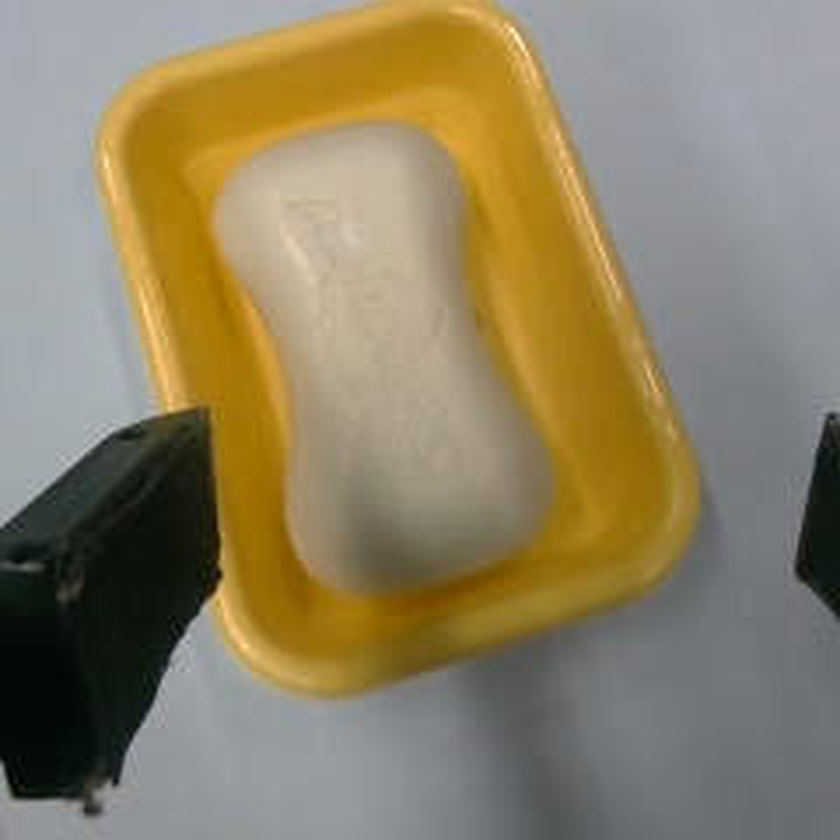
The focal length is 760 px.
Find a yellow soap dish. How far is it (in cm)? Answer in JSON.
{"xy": [421, 61], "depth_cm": 16.5}
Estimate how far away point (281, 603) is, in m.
0.142
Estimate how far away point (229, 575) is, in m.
0.137
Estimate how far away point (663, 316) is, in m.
0.187
